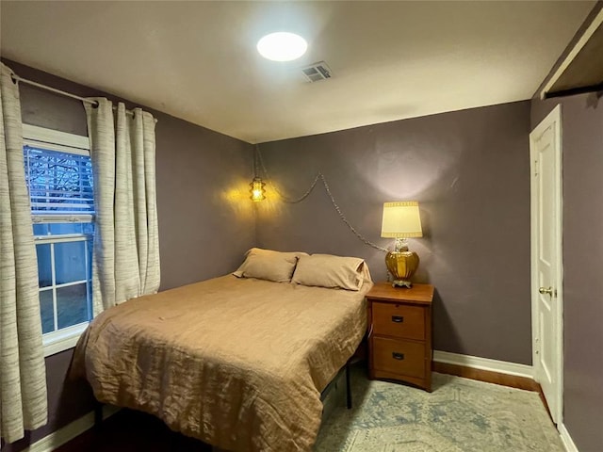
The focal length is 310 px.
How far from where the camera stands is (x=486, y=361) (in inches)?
105

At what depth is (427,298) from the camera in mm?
2418

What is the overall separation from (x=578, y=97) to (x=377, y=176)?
1.63m

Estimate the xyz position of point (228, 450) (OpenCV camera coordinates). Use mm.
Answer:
(-338, 1041, 1458)

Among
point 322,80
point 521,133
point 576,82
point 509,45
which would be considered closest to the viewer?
point 576,82

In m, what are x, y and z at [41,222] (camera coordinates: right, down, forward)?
(-1.58, -0.02, 1.91)

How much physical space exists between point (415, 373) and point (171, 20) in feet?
8.91

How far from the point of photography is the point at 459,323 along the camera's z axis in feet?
9.07

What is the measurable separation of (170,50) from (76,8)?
412mm

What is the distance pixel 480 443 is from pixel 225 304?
70.8 inches

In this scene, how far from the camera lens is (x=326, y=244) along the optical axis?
3.33 m

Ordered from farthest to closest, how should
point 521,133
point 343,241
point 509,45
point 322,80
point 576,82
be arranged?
point 343,241 > point 521,133 > point 322,80 > point 509,45 > point 576,82

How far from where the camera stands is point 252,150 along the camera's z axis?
3.69 meters

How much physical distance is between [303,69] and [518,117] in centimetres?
184

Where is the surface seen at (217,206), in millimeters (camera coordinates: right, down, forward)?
(-862, -197, 3217)

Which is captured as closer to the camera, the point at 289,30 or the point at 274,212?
the point at 289,30

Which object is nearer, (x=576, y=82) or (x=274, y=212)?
(x=576, y=82)

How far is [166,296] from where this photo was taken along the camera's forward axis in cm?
240

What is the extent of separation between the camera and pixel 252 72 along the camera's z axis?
6.27ft

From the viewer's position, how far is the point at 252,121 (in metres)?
2.88

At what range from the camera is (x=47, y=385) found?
1915 millimetres

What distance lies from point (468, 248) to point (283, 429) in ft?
7.12

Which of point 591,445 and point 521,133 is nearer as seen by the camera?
point 591,445
